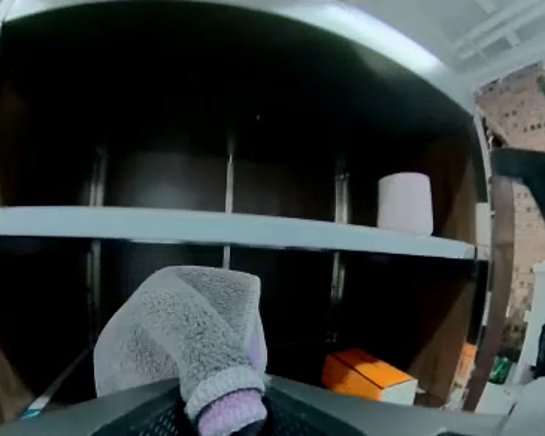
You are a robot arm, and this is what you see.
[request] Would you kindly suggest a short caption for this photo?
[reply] Gripper holding cloth by a shelf
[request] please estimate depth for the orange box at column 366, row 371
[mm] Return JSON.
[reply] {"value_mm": 332}
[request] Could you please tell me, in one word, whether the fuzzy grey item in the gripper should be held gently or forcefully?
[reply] Gently
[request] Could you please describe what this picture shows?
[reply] A gripper holds a fuzzy grey cloth in front of a dark shelving unit with a pale shelf, a whitish cylindrical object on it and an orange and white box below.
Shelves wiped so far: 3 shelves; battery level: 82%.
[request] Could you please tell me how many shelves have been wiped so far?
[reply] 3 shelves
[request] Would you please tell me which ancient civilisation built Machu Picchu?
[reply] The Inca
